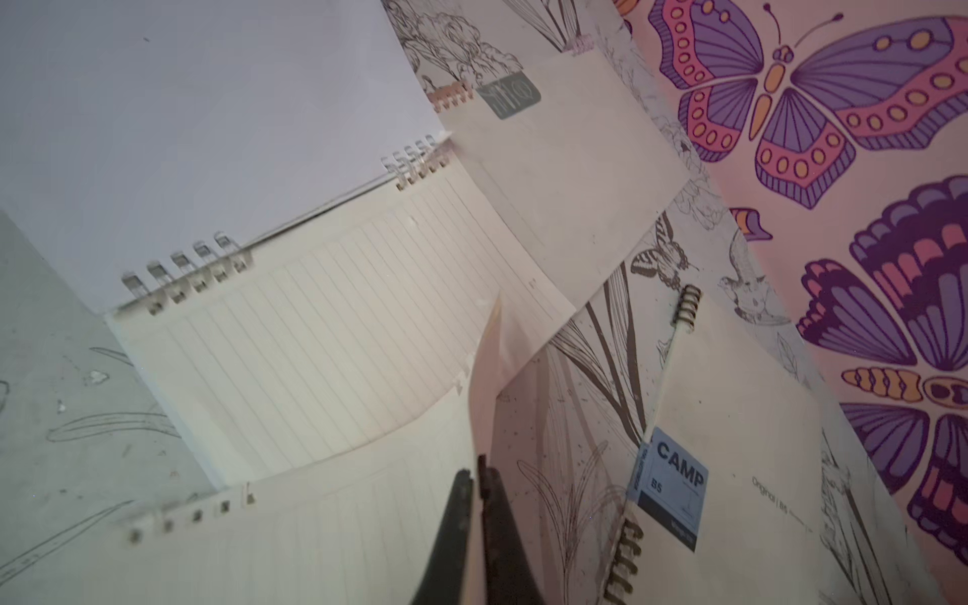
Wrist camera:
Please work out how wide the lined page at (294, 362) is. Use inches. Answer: Just about 4.7 inches.
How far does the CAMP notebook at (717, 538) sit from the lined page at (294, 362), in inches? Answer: Best guess: 12.3 inches.
